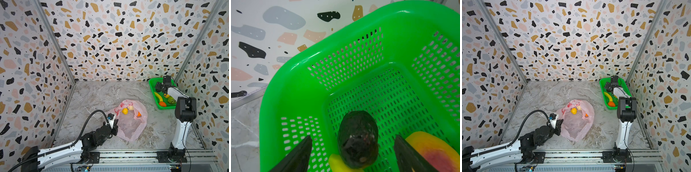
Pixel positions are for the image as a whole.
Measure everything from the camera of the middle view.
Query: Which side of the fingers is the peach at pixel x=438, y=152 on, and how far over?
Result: 9.3cm right or so.
